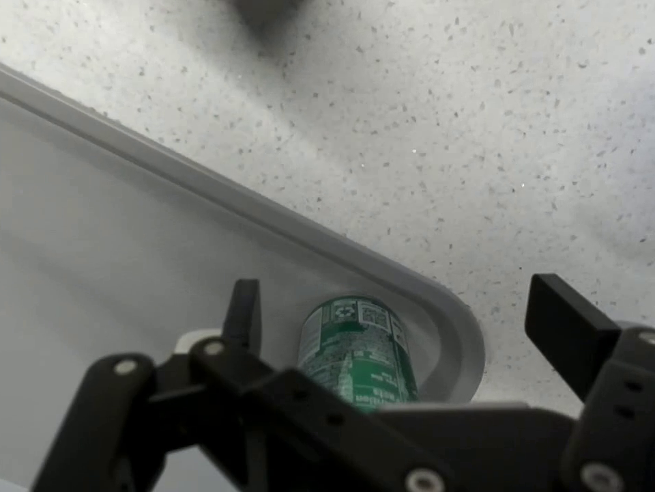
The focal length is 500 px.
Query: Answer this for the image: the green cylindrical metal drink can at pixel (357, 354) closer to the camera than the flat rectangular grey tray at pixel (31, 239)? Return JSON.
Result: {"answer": true}
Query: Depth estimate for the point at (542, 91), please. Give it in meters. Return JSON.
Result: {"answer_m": 0.226}
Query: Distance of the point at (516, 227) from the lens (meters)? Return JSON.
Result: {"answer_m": 0.253}
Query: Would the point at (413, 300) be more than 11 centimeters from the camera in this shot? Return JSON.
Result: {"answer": true}
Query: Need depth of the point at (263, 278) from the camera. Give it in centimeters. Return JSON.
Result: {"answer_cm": 26.8}
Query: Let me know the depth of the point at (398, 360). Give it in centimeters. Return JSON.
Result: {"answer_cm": 22.2}
